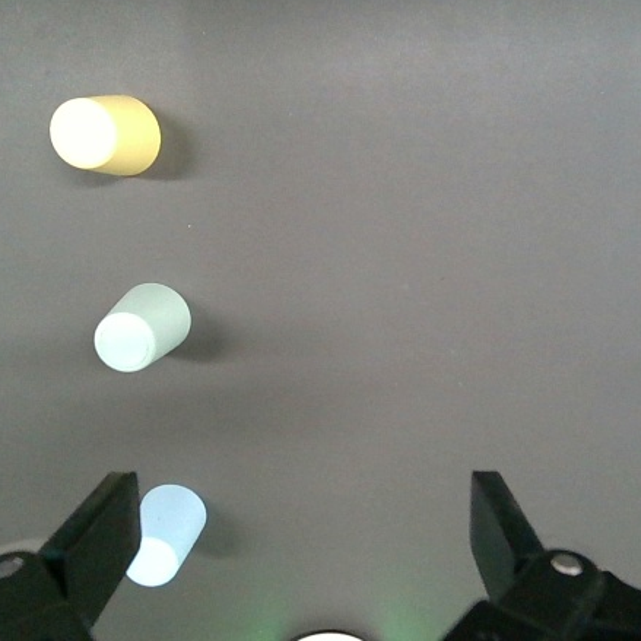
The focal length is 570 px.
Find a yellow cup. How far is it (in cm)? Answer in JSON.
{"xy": [101, 133], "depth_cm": 46.4}
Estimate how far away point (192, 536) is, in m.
0.593
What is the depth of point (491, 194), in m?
0.554
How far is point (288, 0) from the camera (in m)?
0.514
